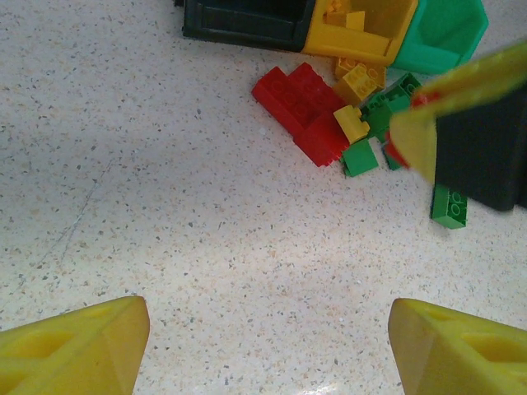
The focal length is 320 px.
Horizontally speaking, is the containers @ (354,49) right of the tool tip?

yep

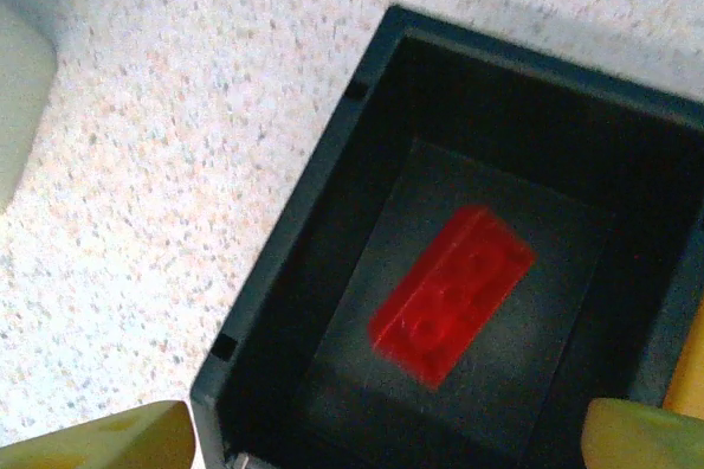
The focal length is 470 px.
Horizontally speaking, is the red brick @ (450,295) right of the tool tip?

yep

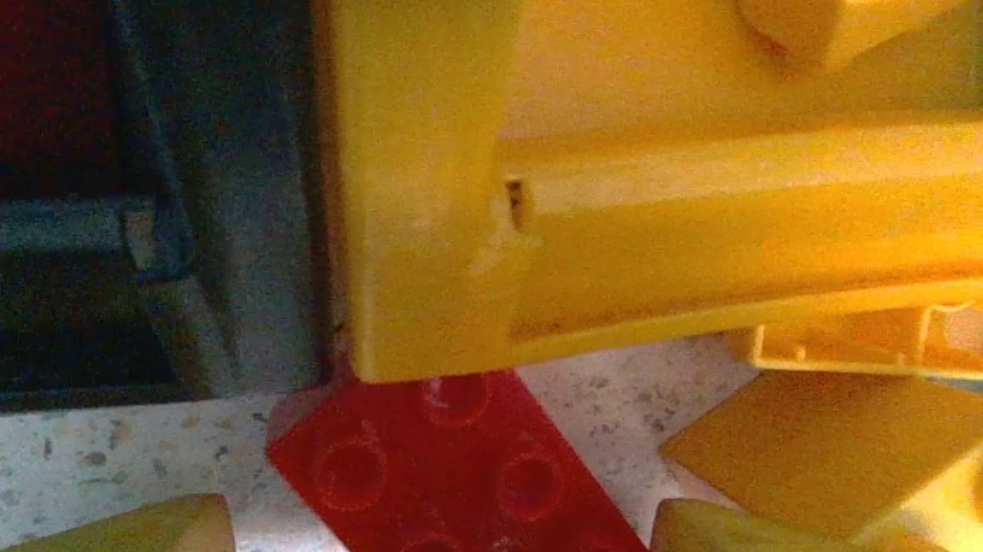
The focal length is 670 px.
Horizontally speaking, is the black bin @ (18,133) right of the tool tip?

nope

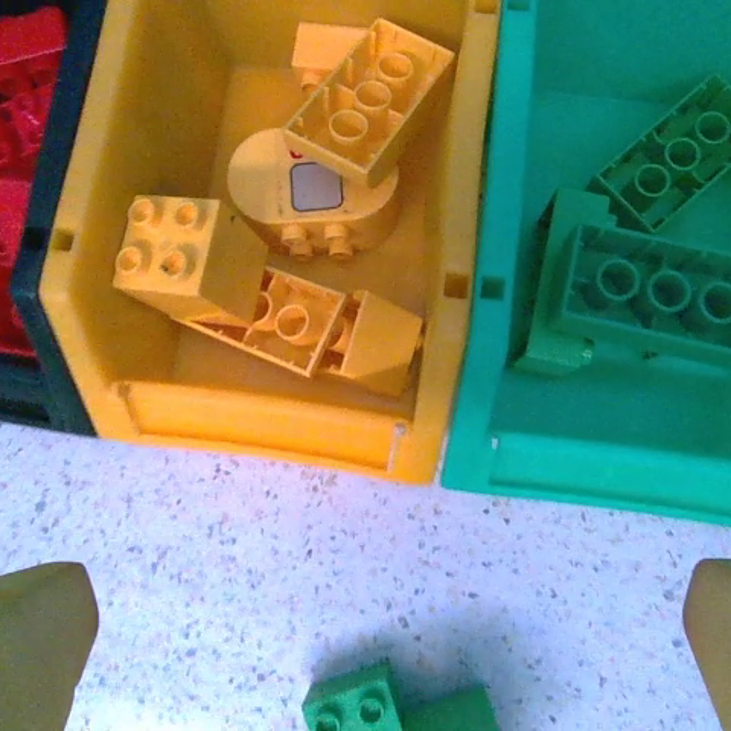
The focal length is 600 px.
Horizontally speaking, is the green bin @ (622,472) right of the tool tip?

yep

